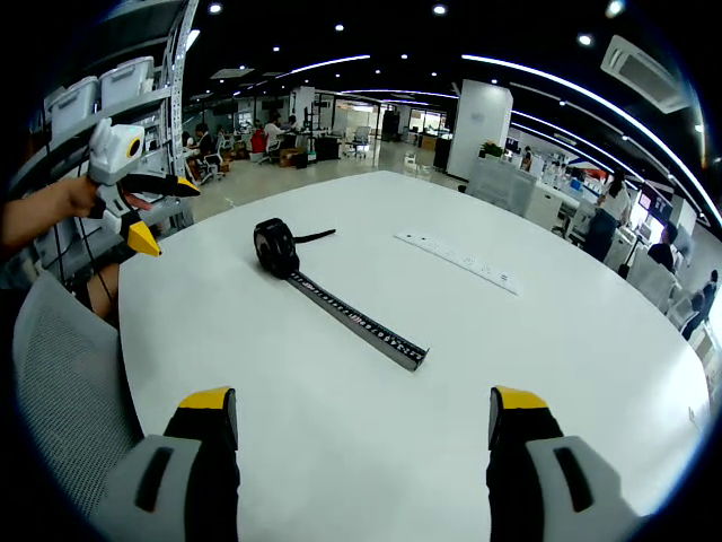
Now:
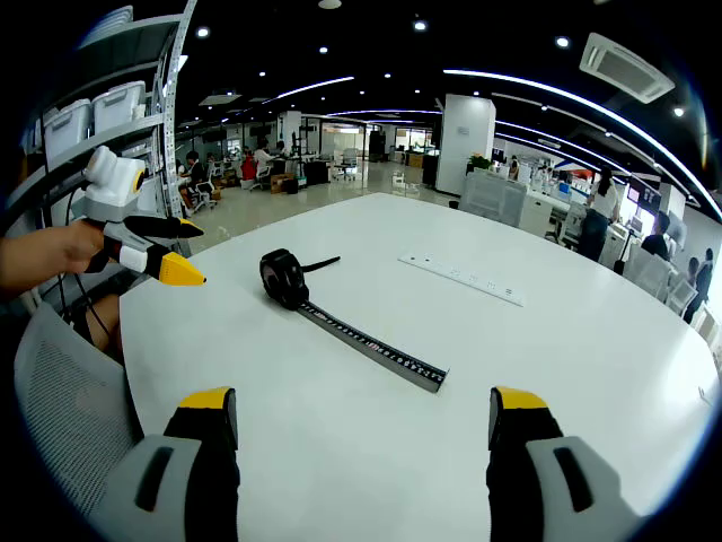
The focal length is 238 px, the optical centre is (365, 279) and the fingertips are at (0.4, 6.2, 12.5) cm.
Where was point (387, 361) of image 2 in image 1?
[368, 336]
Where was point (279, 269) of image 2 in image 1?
[270, 237]
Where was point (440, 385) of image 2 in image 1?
[419, 364]
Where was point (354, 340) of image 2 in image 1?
[338, 311]
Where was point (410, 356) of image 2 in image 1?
[391, 331]
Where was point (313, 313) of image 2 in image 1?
[301, 283]
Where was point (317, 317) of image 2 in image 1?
[305, 287]
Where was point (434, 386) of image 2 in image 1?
[413, 364]
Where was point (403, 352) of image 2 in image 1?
[384, 327]
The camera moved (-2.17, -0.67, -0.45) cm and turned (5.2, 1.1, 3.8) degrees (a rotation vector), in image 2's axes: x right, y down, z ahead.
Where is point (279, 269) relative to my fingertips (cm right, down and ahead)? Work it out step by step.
In image 1: (270, 237)
Lens distortion: too large to triangulate
Depth ≈ 34.6 cm
Right of the camera ≈ -13.1 cm
Down from the camera ≈ -1.6 cm
Offset = (right, down, depth) − fingertips = (-13.1, -1.6, 34.6) − (0.4, 6.2, 12.5) = (-13.5, -7.8, 22.1) cm
Between the fingers? no
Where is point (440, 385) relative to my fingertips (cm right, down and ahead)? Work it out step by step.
In image 1: (419, 364)
Lens distortion: too large to triangulate
Depth ≈ 25.0 cm
Right of the camera ≈ 8.8 cm
Down from the camera ≈ 12.4 cm
Offset = (right, down, depth) − fingertips = (8.8, 12.4, 25.0) − (0.4, 6.2, 12.5) = (8.4, 6.2, 12.5) cm
Between the fingers? no
